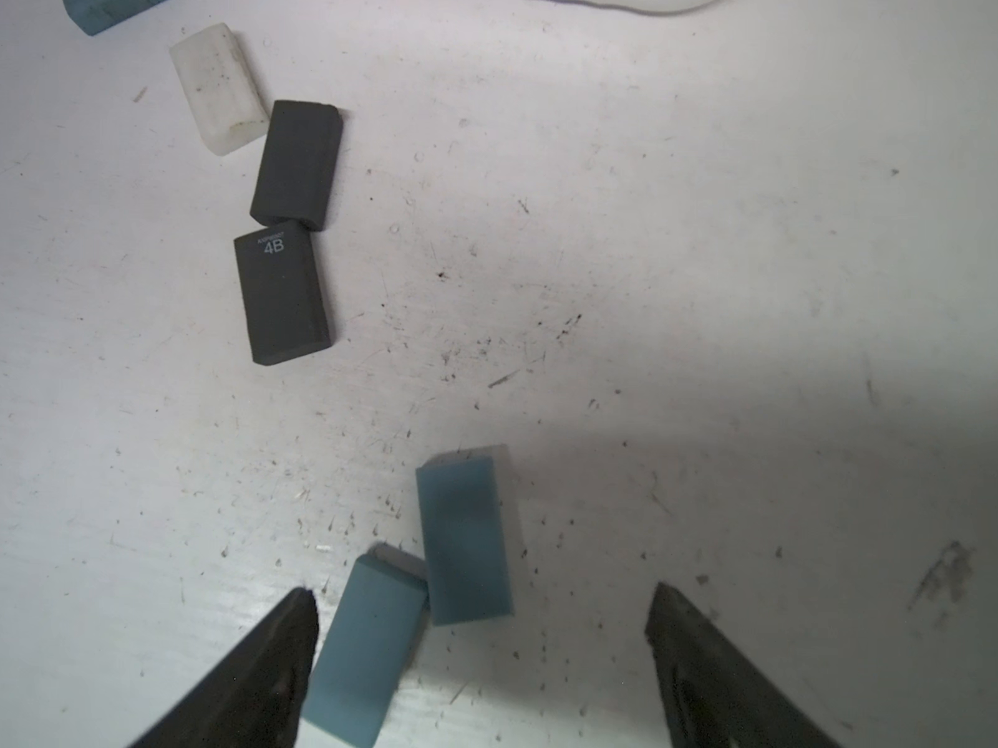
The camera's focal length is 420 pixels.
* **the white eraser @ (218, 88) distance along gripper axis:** 12.8 cm
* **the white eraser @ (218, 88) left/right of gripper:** Left
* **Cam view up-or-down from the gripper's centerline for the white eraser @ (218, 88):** Up
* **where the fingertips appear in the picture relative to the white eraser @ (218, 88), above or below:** Below
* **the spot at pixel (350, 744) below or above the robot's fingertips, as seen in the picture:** Below
